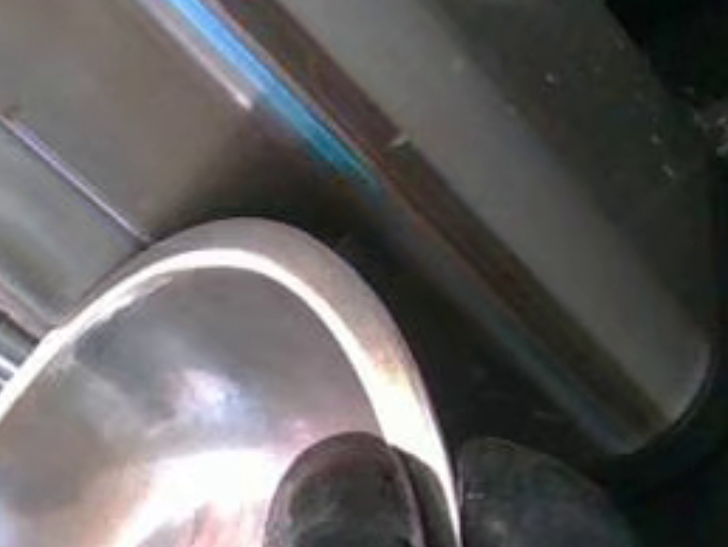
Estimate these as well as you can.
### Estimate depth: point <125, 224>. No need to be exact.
18 cm

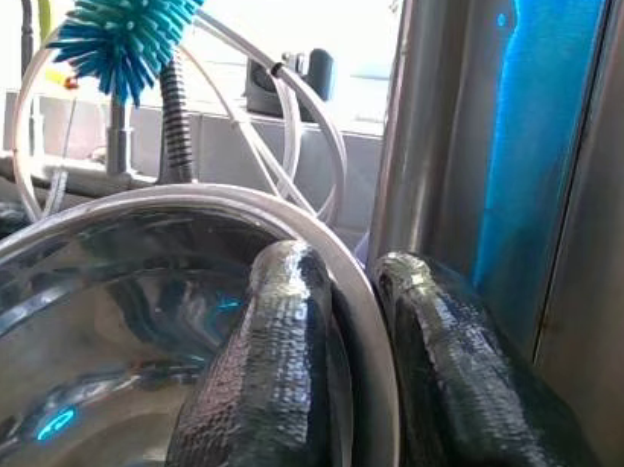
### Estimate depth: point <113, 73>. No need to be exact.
32 cm

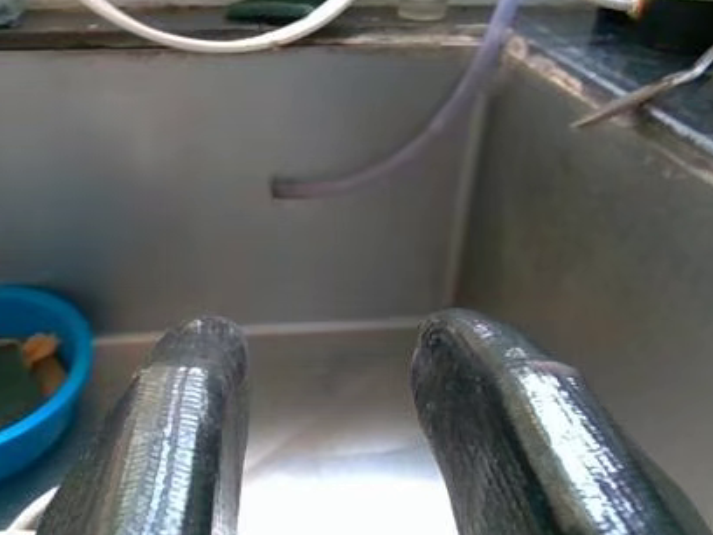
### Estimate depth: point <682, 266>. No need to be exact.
29 cm

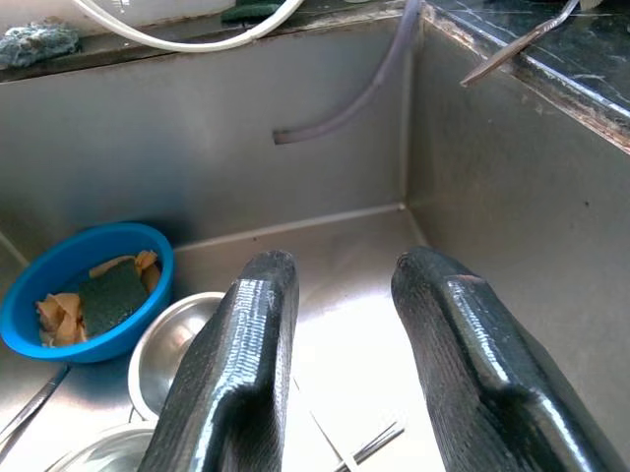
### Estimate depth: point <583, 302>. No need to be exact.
20 cm

